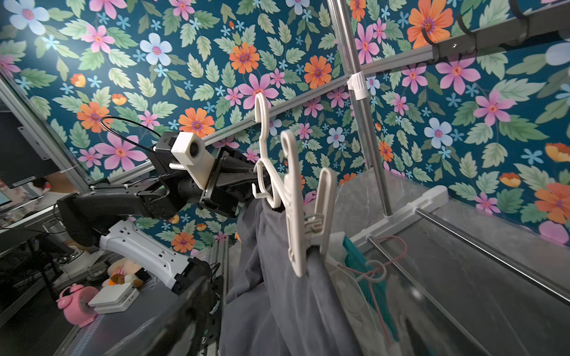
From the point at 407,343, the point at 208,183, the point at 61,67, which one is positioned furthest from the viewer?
the point at 61,67

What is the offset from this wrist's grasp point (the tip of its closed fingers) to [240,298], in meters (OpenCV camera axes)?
(-0.096, 0.154, 0.257)

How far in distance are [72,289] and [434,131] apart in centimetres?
135.7

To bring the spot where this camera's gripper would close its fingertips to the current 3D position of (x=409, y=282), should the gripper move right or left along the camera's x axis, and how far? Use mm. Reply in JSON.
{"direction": "right", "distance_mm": 255}

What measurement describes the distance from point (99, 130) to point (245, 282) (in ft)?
2.39

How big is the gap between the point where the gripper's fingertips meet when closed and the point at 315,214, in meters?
0.04

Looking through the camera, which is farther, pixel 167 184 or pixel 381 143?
pixel 381 143

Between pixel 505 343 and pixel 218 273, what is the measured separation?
0.72m

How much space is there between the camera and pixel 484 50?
1.299 feet

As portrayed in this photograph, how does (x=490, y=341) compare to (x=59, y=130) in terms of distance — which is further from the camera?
(x=59, y=130)

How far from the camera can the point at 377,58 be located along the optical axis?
671 millimetres

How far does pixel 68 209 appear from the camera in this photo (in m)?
0.41

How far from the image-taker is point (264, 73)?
29.53 inches

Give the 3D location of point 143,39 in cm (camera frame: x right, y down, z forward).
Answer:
(-48.2, -40.0, 63.7)

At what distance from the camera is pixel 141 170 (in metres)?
0.72

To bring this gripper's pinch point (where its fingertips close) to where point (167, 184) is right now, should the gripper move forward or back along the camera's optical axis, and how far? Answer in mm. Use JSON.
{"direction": "forward", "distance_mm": 267}

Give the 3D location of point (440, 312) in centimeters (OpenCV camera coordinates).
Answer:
(27.7, 24.7, 38.0)

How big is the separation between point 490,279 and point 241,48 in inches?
35.38

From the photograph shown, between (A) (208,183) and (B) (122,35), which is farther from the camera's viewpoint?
(B) (122,35)

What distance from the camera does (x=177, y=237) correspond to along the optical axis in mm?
839

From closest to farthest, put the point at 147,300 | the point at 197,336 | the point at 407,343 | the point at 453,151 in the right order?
the point at 197,336
the point at 407,343
the point at 453,151
the point at 147,300

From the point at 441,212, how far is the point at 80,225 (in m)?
0.89

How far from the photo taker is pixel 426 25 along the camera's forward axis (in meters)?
0.48

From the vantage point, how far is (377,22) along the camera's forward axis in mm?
613

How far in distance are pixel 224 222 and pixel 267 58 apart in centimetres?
64.6

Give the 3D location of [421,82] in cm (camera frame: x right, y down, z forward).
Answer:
(35.2, -23.4, 55.4)

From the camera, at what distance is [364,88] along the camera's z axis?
417mm
